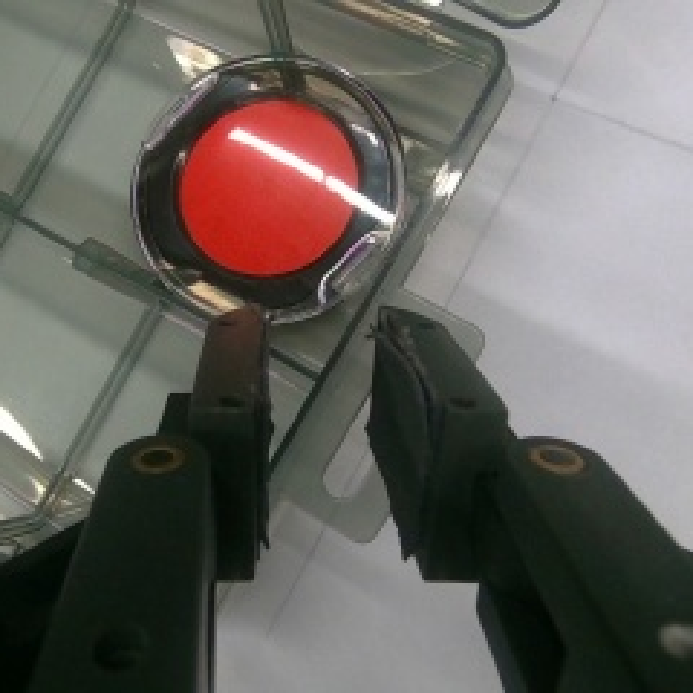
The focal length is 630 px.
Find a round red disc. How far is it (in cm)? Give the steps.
Position in the image: (269, 168)
Edges: (180, 189), (353, 189)
Size in the image = 353 - 180 = 173 px
Real size ≈ 3.8 cm
Distance from the camera = focal length × real size / size in the image = 630 × 3.8 / 173 = 13.8 cm
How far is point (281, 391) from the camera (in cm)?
13.9
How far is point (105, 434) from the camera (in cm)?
15.0
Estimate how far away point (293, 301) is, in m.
0.132
